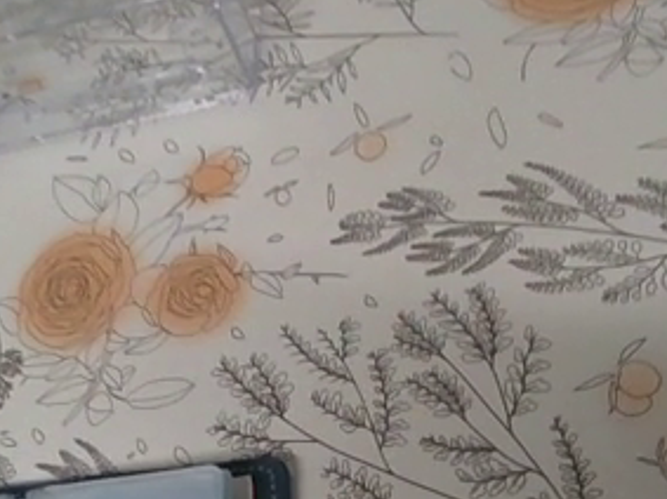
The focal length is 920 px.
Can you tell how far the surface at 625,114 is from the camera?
Approx. 25.0cm.

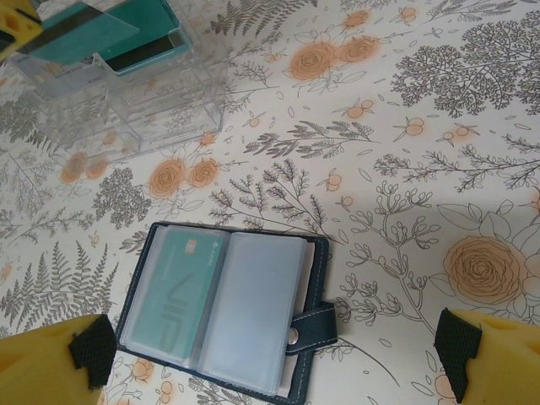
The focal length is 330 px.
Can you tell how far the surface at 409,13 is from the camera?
Approx. 27.9cm.

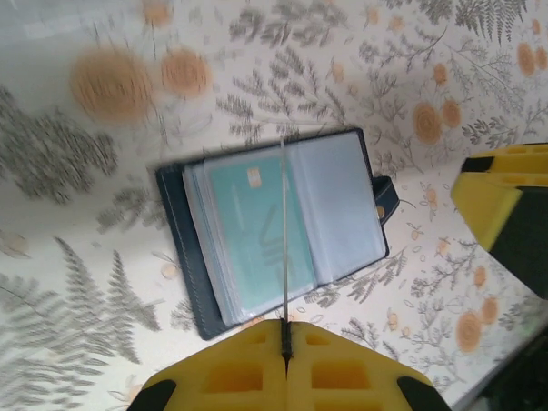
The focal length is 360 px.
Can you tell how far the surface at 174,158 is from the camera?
Approx. 20.5cm.

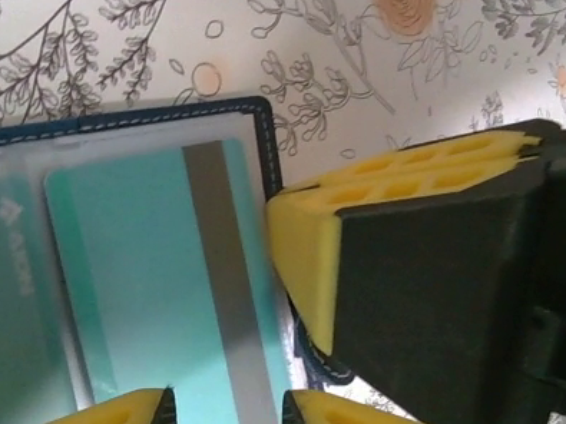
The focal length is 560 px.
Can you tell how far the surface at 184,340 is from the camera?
Approx. 13.4cm.

